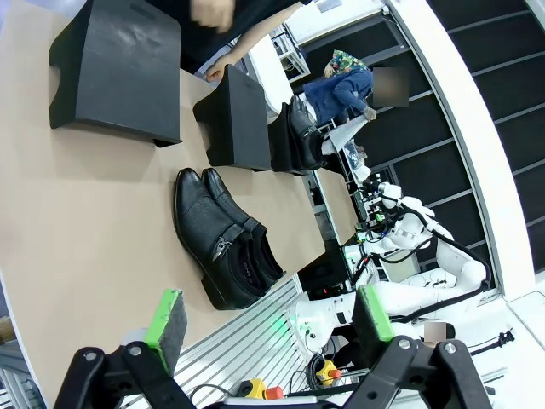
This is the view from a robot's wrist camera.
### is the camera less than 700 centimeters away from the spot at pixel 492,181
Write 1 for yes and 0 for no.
1

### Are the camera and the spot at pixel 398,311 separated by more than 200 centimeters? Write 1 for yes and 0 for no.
0

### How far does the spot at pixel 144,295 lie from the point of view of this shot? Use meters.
0.405

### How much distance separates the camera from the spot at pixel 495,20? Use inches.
139.9

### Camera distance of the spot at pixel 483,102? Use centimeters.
389.5

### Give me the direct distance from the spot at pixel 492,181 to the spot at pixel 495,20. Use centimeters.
286.0

